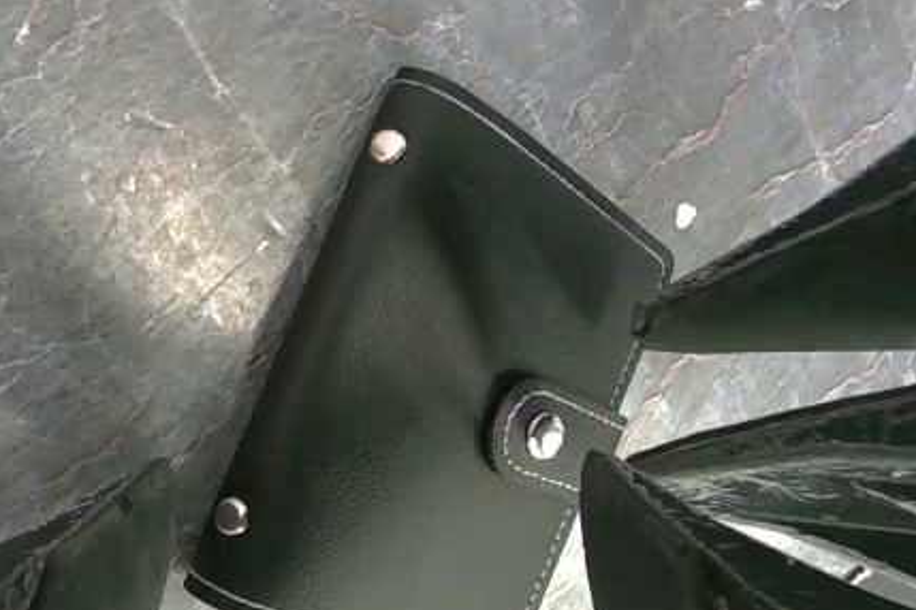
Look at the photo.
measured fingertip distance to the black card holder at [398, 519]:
1.8cm
